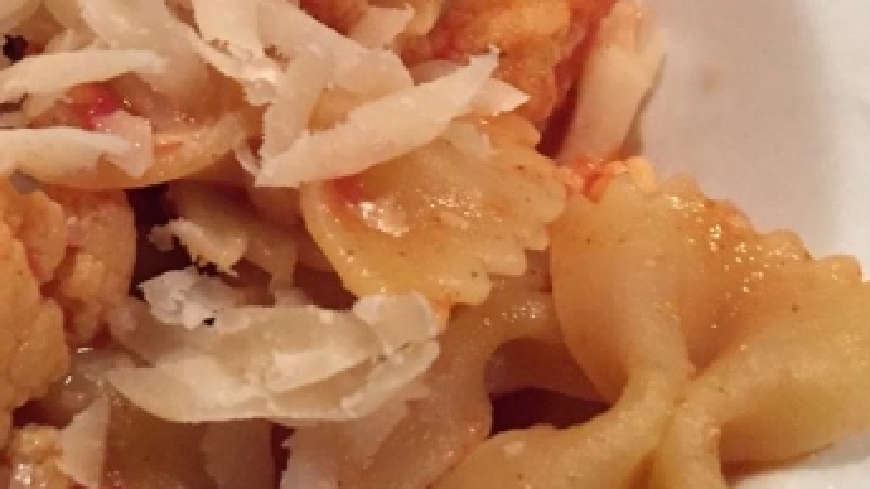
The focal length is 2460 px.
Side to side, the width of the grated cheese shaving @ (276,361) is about 0.010 meters.
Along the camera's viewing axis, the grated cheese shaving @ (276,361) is 0.204 meters out.
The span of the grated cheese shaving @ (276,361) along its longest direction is 0.027 meters.
